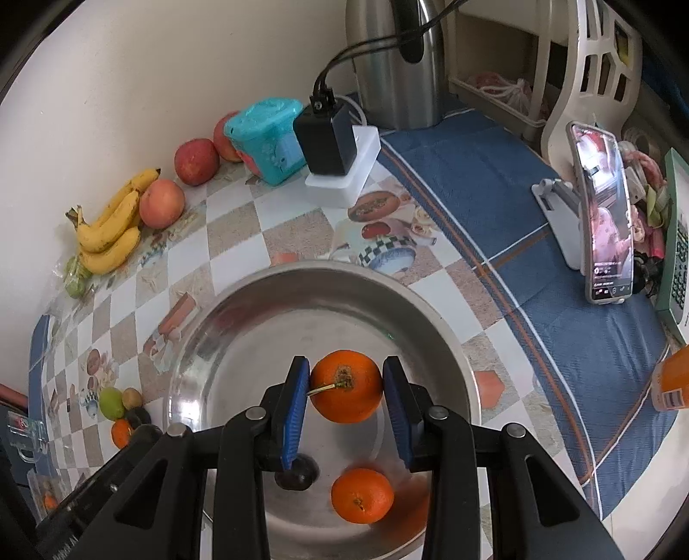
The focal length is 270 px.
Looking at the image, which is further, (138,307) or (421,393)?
(138,307)

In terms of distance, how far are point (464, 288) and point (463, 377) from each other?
0.267 ft

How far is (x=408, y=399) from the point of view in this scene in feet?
0.287

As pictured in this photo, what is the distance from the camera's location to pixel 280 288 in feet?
0.668

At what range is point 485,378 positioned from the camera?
0.540 feet

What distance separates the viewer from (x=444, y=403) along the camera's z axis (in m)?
0.155

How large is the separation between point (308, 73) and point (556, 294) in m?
0.466

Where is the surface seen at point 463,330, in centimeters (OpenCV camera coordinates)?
(9.1, 2.6, 18.3)

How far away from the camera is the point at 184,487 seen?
4.8 cm

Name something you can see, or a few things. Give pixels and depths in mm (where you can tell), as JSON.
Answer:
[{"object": "stand", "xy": [566, 228], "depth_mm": 194}, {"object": "charger block", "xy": [327, 138], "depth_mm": 191}, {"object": "steel kettle", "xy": [394, 60]}, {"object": "orange", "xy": [347, 387], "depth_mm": 114}, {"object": "dark plum", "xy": [297, 474], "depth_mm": 147}]

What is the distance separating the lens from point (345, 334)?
0.199 meters

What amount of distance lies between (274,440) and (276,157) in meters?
0.275

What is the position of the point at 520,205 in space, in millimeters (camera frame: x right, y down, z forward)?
(185, -95, 218)

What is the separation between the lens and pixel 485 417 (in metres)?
0.153

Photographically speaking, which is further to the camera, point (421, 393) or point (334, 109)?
point (334, 109)

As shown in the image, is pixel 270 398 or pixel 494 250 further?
pixel 494 250

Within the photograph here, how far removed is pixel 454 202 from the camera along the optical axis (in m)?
0.232
